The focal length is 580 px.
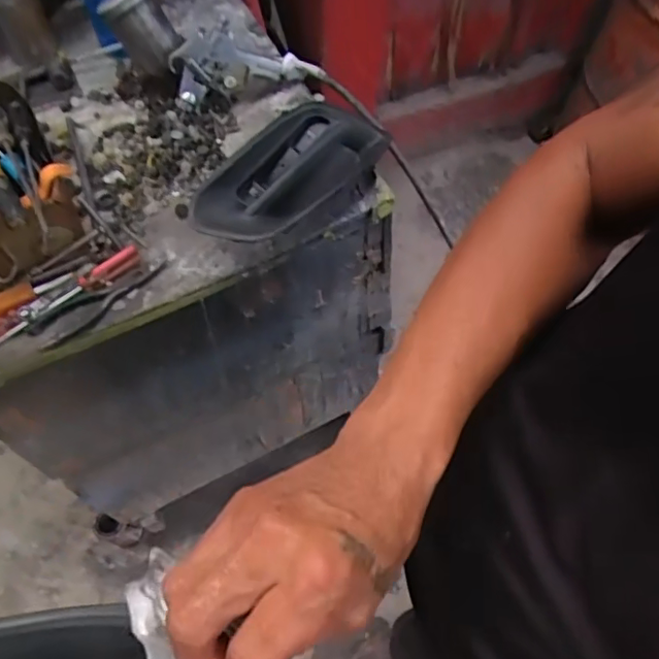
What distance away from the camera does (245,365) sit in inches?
37.74

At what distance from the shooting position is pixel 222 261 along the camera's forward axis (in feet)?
2.46

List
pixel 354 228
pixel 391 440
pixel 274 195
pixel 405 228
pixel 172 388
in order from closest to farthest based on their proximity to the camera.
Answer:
pixel 391 440
pixel 274 195
pixel 354 228
pixel 172 388
pixel 405 228

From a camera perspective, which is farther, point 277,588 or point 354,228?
point 354,228

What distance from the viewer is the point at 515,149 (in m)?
1.79

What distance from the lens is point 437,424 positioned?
0.995 ft

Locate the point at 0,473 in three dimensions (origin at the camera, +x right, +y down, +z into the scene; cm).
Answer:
(-74.2, 32.7, 132.2)

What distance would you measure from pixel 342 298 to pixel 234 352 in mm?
188

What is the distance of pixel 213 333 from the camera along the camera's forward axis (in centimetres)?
83.7

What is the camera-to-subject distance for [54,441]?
845 mm

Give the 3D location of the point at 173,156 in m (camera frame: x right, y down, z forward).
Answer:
(-0.214, -0.238, 0.813)

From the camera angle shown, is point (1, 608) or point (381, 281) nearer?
point (381, 281)

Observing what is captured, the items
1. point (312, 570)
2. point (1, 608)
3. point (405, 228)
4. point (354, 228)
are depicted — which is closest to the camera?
point (312, 570)

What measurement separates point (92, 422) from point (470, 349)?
0.70 m

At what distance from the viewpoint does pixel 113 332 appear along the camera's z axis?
710 millimetres

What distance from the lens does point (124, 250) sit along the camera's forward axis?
732mm

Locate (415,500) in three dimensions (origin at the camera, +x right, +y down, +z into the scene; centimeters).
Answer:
(4.1, 8.2, 27.7)

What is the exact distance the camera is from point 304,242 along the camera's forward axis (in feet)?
2.51

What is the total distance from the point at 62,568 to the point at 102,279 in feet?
2.75

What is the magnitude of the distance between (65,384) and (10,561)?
0.74 m

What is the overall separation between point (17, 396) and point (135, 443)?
275mm

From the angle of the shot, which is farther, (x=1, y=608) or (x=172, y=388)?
(x=1, y=608)

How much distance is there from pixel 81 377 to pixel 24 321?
4.21 inches
